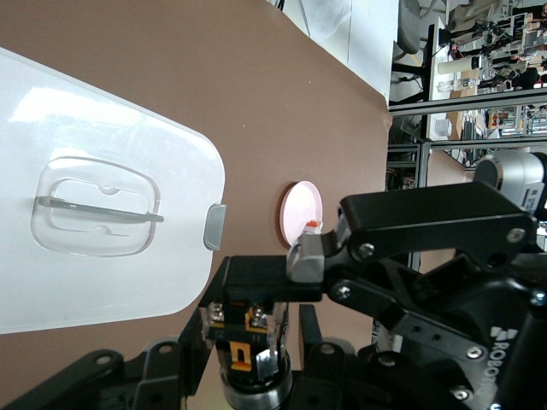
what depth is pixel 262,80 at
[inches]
29.0 in, roughly.
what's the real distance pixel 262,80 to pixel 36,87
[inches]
The distance is about 20.4 in.
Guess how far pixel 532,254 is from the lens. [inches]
Close to 5.8 in.
